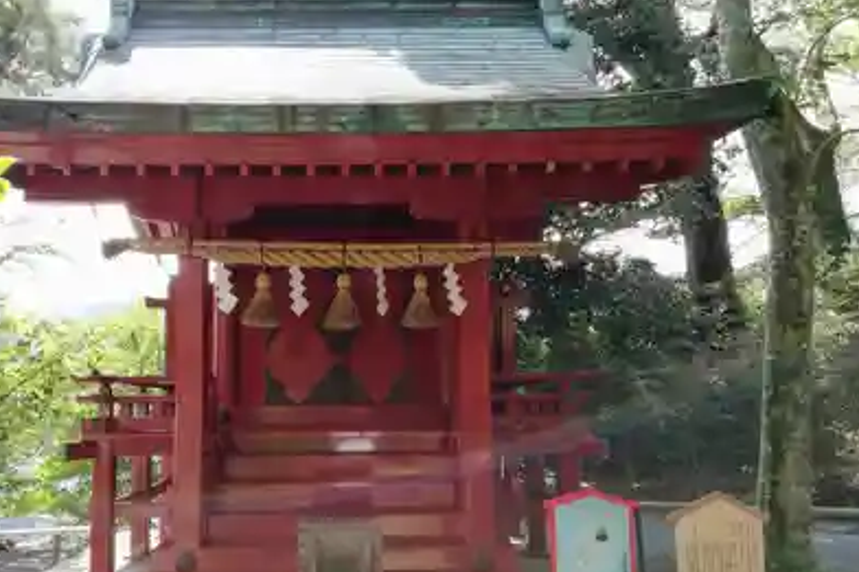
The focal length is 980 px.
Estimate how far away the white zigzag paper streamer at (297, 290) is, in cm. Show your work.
Edge pixels: (295, 265), (301, 316)
True size ≈ 35.9 cm
Size in the image = √((301 − 295)² + (316 − 265)²) = 51 px
Distance = focal length × true size / size in the image = 980 × 35.9 / 51 = 689.8 cm
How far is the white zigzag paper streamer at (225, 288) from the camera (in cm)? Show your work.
Edge pixels: (220, 262), (229, 314)
True size ≈ 35.9 cm
Size in the image = √((229 − 220)² + (314 − 262)²) = 53 px
Distance = focal length × true size / size in the image = 980 × 35.9 / 53 = 663.8 cm
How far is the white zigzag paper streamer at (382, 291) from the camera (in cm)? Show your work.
Edge pixels: (380, 266), (383, 316)
True size ≈ 35.2 cm
Size in the image = √((383 − 380)² + (316 − 266)²) = 50 px
Distance = focal length × true size / size in the image = 980 × 35.2 / 50 = 689.9 cm
